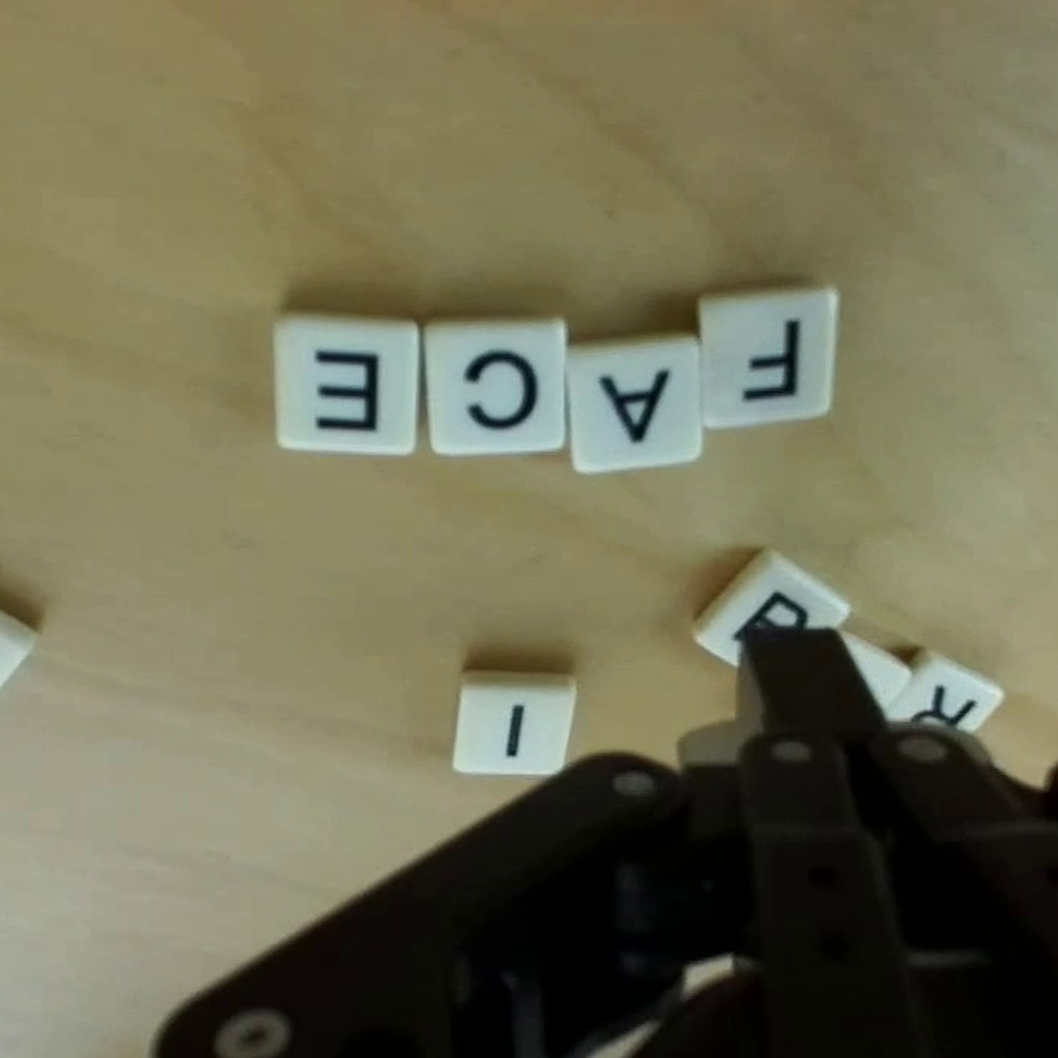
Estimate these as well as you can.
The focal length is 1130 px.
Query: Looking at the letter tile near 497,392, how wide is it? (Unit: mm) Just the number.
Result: 19
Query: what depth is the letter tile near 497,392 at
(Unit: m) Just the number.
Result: 0.154
